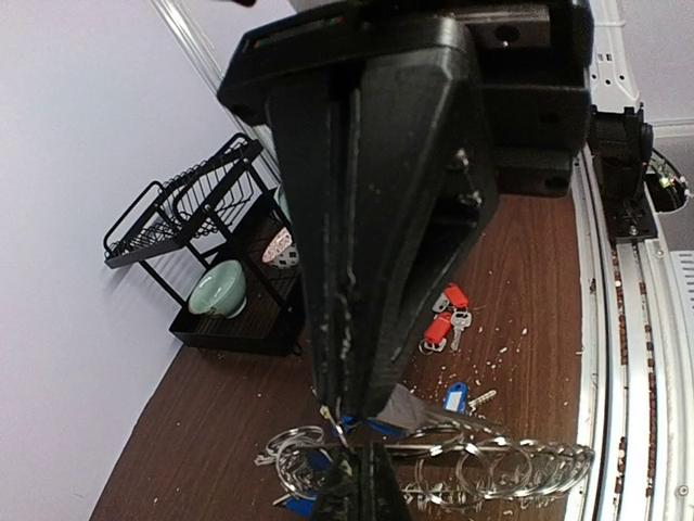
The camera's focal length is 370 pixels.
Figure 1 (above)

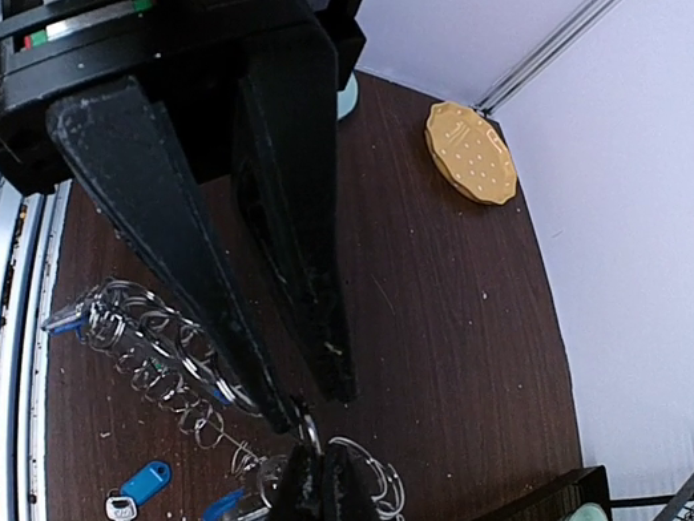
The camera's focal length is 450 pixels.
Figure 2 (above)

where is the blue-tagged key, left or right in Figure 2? Left
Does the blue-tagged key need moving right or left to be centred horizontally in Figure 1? Left
